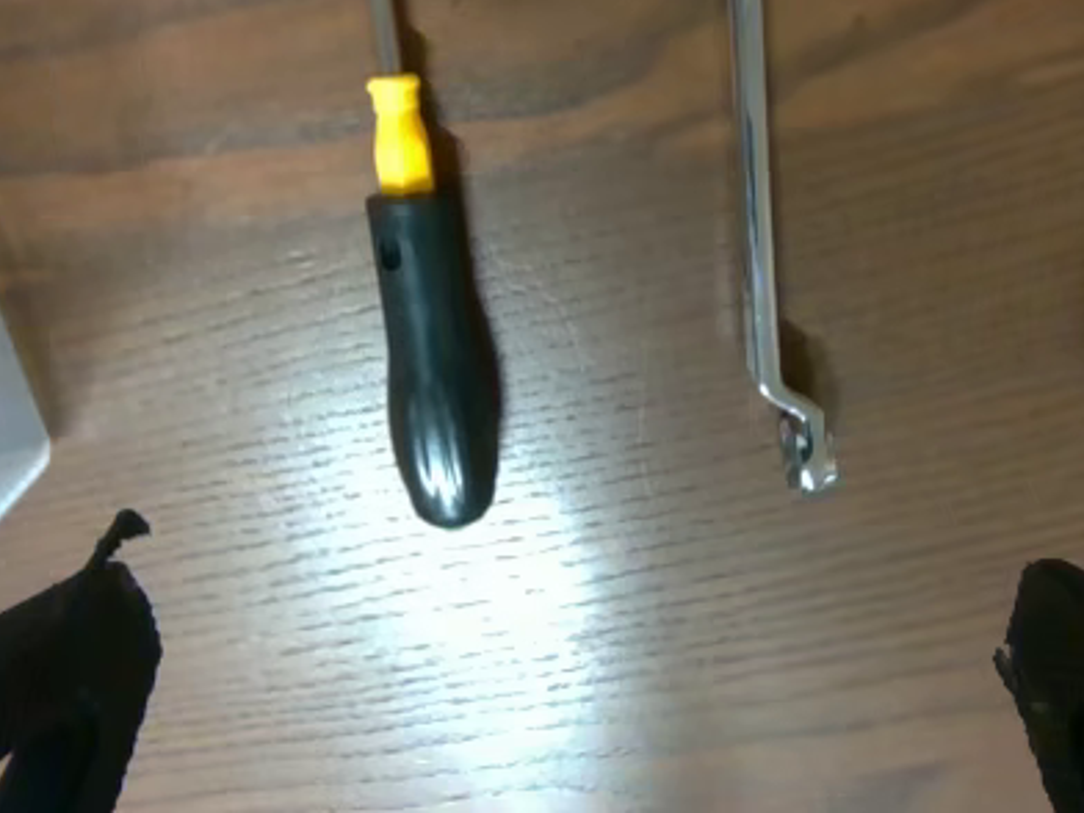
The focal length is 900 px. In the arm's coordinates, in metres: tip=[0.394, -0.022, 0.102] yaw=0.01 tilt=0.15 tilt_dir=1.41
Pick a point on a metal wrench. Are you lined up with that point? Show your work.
Metal wrench: at (811, 465)
Spot straight below the gripper: (561, 327)
Gap right in the image ≈ 0.055 m
Gap up in the image ≈ -0.027 m
Image right, in the arm's axes = (cos(yaw), sin(yaw)) = (cos(0.01), sin(0.01)) = (1.000, 0.010)
Image up, in the arm's axes = (-sin(yaw), cos(yaw)) = (-0.010, 1.000)
Move = gap right × image right + gap up × image up = 0.055 × (1.000, 0.010) + (-0.027) × (-0.010, 1.000) = (0.055, -0.026) m
Goal = tip + move = (0.394, -0.022) + (0.055, -0.026) = (0.449, -0.048) m
Length of the move = √(0.055² + (-0.026)²) = 0.061 m
Lined up (within 0.02 m)? 0.061 ≥ 0.02, so no
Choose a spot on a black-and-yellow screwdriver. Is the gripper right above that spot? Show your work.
Black-and-yellow screwdriver: at (435, 327)
Spot straight below the gripper: (561, 327)
Gap right in the image ≈ -0.027 m
Gap up in the image ≈ 0.005 m
Image right, in the arm's axes = (cos(yaw), sin(yaw)) = (cos(0.01), sin(0.01)) = (1.000, 0.010)
Image up, in the arm's axes = (-sin(yaw), cos(yaw)) = (-0.010, 1.000)
Move = gap right × image right + gap up × image up = -0.027 × (1.000, 0.010) + 0.005 × (-0.010, 1.000) = (-0.027, 0.005) m
Goal = tip + move = (0.394, -0.022) + (-0.027, 0.005) = (0.367, -0.017) m
Length of the move = √((-0.027)² + 0.005²) = 0.027 m
Lined up (within 0.02 m)? 0.027 ≥ 0.02, so no
